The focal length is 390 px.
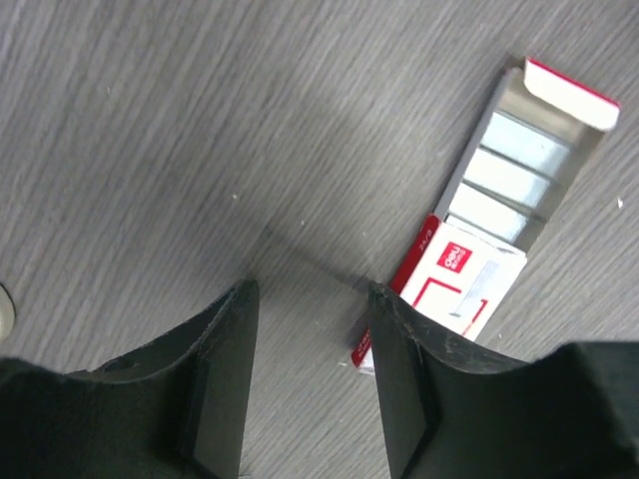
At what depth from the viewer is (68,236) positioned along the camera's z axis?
140 mm

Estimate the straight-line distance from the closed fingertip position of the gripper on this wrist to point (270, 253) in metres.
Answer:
0.02

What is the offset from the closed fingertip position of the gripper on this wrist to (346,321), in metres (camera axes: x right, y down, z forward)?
(0.014, 0.015, 0.012)

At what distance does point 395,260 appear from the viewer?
15.2 cm

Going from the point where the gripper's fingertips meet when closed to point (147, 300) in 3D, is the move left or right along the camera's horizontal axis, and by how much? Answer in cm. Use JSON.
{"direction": "left", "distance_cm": 6.4}

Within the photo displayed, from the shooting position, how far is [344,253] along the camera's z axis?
5.90 inches

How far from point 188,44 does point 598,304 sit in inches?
7.46

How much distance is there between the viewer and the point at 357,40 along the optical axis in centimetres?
12.2

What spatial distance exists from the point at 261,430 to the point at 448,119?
155mm

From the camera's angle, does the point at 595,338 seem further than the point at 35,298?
Yes

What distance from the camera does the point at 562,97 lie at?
123 mm

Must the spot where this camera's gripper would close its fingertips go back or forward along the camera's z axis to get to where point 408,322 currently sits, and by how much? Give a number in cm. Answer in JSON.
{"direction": "back", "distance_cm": 5.0}

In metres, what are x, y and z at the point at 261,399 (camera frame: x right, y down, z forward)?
(-0.026, 0.070, 0.174)

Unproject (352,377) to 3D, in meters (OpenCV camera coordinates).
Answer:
(0.014, 0.060, 0.173)

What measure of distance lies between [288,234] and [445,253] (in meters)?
0.06

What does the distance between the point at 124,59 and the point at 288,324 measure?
0.359ft

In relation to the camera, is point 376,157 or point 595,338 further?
point 595,338

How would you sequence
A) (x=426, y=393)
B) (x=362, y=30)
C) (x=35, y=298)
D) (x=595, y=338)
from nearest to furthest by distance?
(x=426, y=393), (x=362, y=30), (x=35, y=298), (x=595, y=338)

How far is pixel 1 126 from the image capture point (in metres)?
0.12

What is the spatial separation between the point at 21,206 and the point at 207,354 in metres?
0.10

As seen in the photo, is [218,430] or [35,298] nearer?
[218,430]

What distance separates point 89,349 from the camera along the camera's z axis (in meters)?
0.16

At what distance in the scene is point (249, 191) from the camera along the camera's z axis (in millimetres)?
138

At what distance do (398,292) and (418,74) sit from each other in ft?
0.25

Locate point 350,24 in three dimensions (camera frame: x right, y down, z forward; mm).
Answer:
(9, -67, 121)

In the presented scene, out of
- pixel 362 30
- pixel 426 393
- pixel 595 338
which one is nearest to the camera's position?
pixel 426 393

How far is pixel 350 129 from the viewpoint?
0.435 feet
